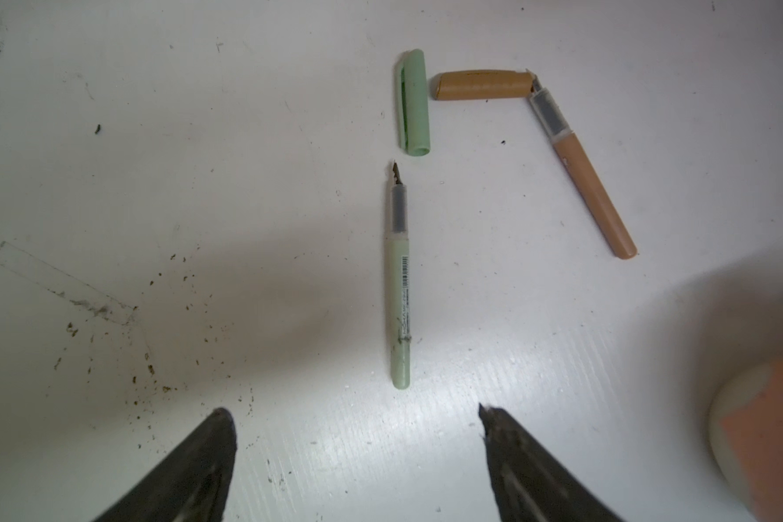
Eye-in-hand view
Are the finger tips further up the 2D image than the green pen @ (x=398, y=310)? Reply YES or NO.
NO
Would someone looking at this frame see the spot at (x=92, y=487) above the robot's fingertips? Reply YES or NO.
NO
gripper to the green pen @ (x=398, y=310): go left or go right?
right
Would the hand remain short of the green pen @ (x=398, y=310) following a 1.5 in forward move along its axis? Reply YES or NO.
YES
